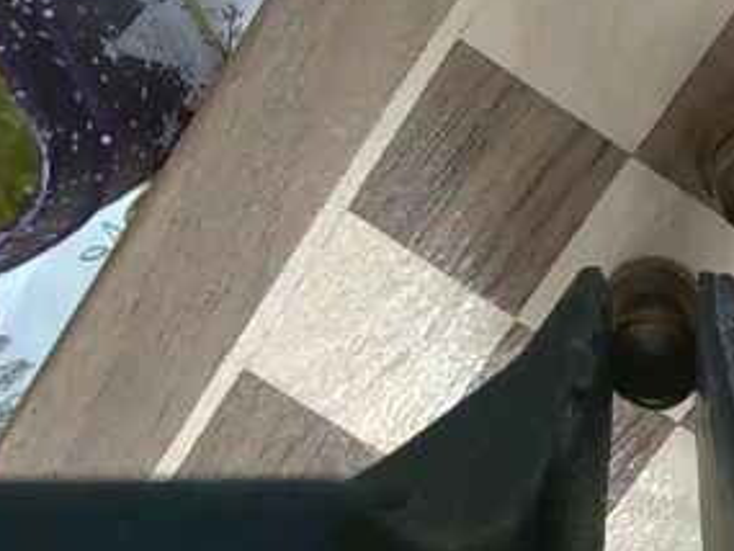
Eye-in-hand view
Say the depth of the spot at column 312, row 70. Give it in meters. Return JSON.
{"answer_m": 0.164}

From this vantage point, how far off is the spot at column 730, row 446, in meters? Return JSON.
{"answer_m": 0.084}

how much further is the spot at column 325, row 166 than the spot at column 573, row 518 from the cam
Give it in meters. Return JSON.
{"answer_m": 0.090}

What distance is there between the spot at column 730, row 446 and the spot at column 251, row 163, in meters? Return JSON.
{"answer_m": 0.102}

The spot at column 21, row 294 vs the spot at column 251, row 163: how much deeper into the scene is the first, in meters? Return JSON.
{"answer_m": 0.045}

distance camera the spot at column 227, row 251
Give it in meters. Return JSON.
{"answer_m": 0.176}

what's the real distance the spot at column 227, row 251 to the spot at column 21, row 294
Give it in meters. Return JSON.
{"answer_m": 0.055}

